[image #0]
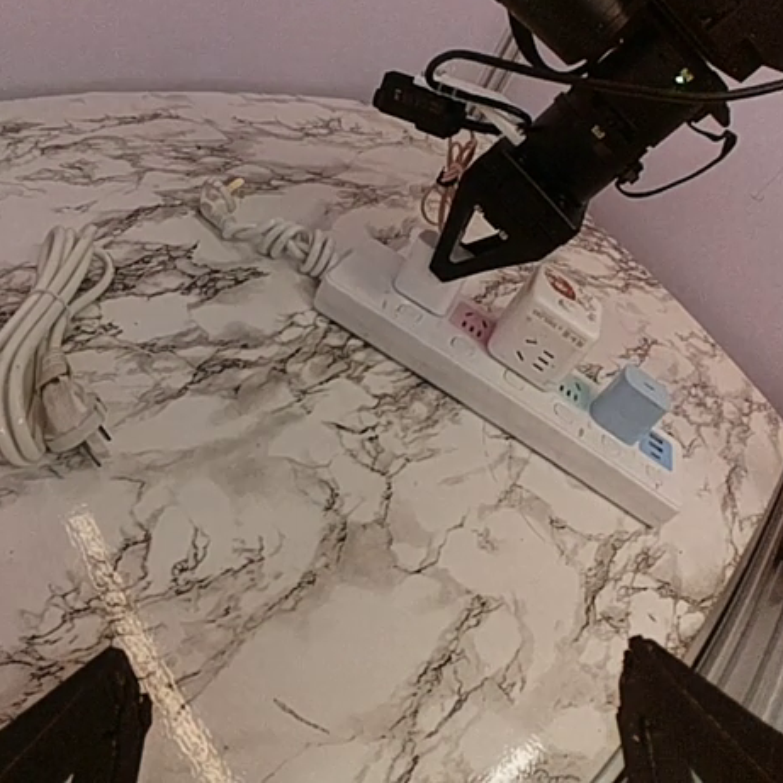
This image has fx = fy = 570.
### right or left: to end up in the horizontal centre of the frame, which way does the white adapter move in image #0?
Left.

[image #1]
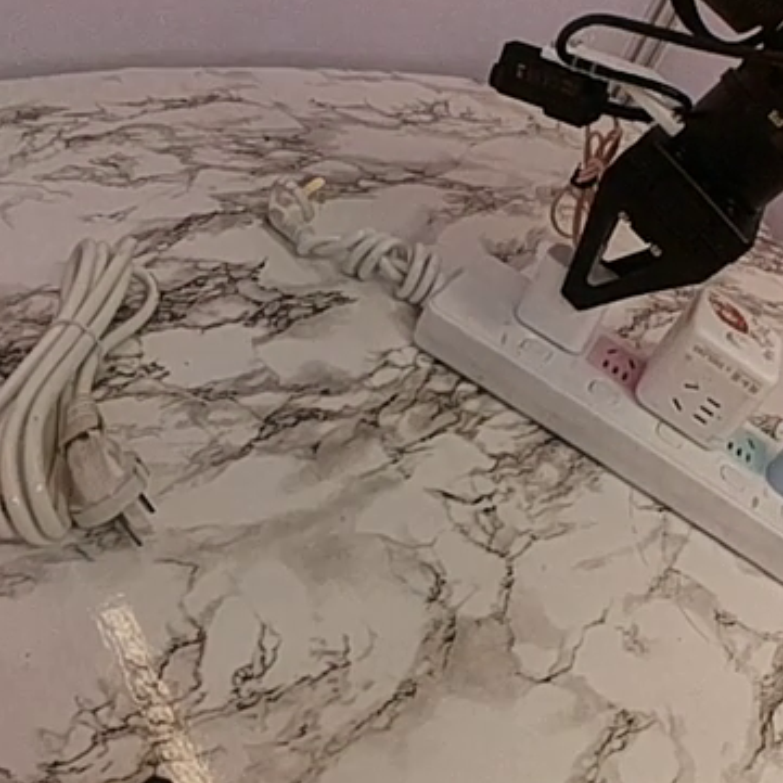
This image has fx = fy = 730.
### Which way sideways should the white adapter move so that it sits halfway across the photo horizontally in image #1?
Left.

